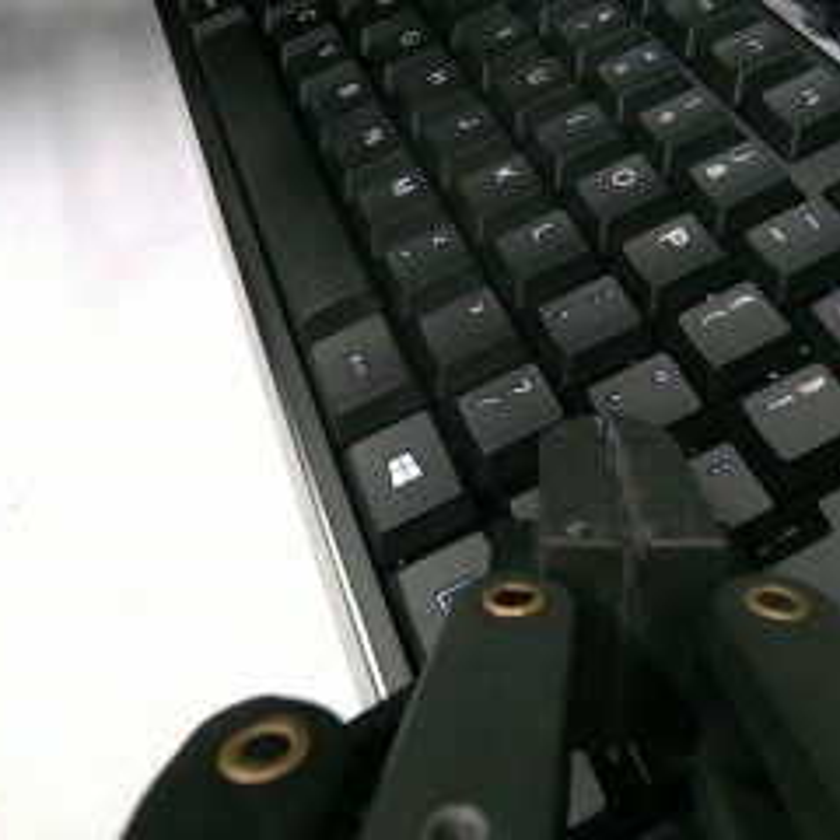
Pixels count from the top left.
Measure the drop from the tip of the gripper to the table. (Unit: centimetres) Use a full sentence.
The fingertips are 2 centimeters off the table.
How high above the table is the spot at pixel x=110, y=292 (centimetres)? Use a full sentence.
The spot at pixel x=110, y=292 is 0 centimeters above the table.
